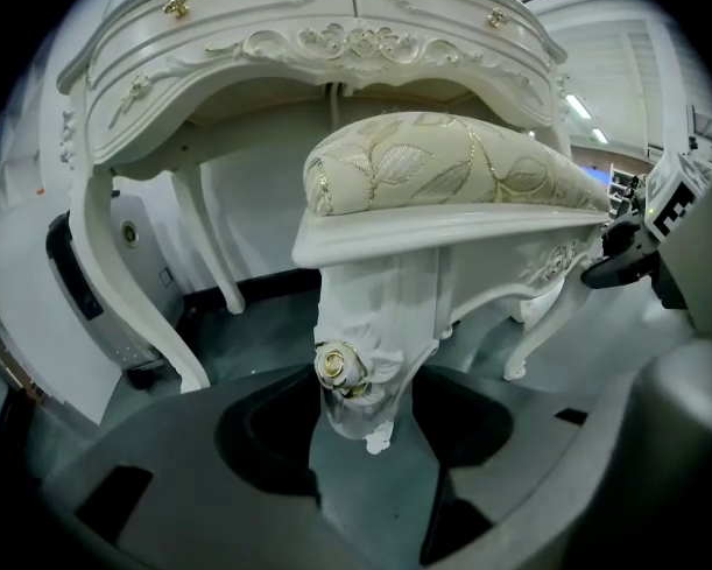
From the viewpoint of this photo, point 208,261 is 0.47m away.
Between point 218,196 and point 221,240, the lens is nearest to point 218,196.
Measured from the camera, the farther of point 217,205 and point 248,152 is point 217,205.
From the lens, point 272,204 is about 0.52m away.
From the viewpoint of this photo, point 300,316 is 0.59m away.
